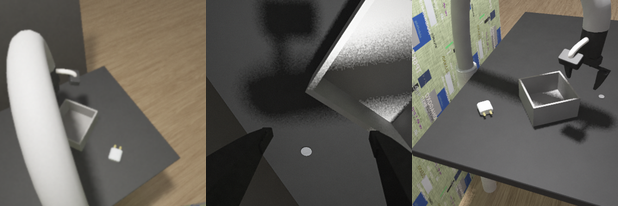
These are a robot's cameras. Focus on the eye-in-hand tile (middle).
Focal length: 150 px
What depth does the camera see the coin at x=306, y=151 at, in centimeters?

27.4 cm

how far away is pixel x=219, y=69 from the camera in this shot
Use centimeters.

23.5 cm

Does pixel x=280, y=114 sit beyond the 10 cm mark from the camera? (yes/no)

yes

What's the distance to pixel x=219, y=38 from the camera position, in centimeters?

21.7 cm

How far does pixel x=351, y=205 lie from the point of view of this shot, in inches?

12.8 in

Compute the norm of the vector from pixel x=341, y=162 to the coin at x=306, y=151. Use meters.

0.071 m

